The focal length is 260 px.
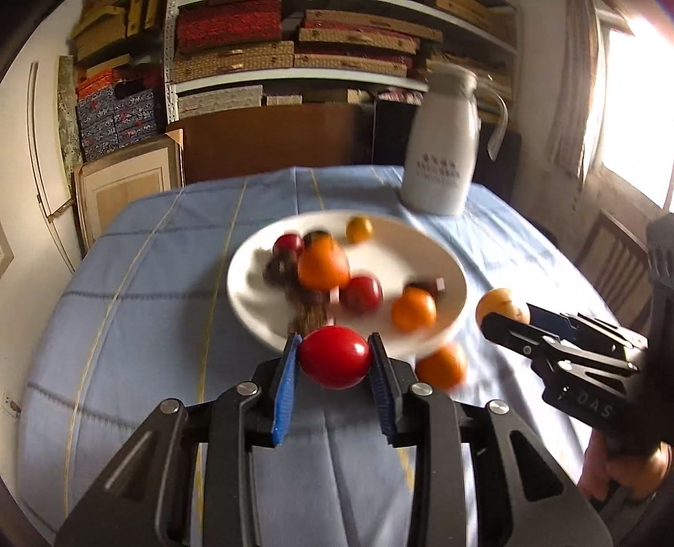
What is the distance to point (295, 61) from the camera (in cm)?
80.8

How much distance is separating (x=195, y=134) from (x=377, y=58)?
2.970 ft

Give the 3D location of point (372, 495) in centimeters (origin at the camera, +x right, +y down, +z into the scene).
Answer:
(2.8, 15.5, 13.4)

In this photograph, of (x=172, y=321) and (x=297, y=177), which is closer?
(x=172, y=321)

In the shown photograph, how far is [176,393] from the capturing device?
0.599 ft

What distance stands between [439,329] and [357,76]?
3.861ft

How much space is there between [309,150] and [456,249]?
0.930 m

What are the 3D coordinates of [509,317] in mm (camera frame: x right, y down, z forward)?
(113, 26, 137)

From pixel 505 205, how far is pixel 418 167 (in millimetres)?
273

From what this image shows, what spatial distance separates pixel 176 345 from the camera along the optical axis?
0.220 meters

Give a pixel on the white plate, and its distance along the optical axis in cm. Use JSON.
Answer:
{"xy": [252, 303], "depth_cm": 24.6}

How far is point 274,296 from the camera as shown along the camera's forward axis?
0.874ft

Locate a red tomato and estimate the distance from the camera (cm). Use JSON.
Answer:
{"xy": [334, 357], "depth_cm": 10.1}

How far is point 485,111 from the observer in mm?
1044

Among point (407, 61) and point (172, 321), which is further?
point (407, 61)

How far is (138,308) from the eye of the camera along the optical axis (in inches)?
9.77

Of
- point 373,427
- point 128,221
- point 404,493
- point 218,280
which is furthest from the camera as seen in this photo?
point 128,221

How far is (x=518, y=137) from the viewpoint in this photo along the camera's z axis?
3.430 feet

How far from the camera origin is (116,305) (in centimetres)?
24.6

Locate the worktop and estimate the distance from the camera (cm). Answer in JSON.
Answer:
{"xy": [126, 336], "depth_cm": 21.6}
